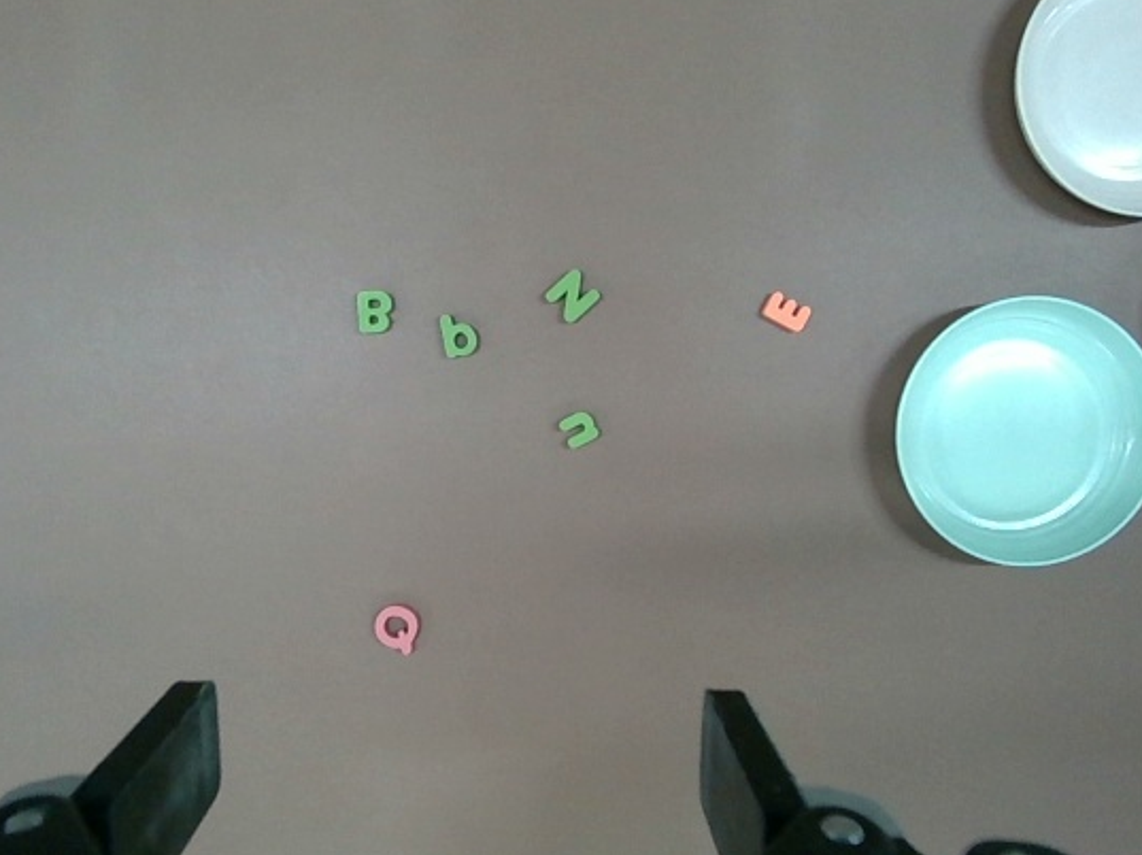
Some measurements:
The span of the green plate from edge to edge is 19.6 cm.
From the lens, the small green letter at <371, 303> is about 61.5 cm away.
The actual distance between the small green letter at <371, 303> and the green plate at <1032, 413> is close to 50.2 cm.
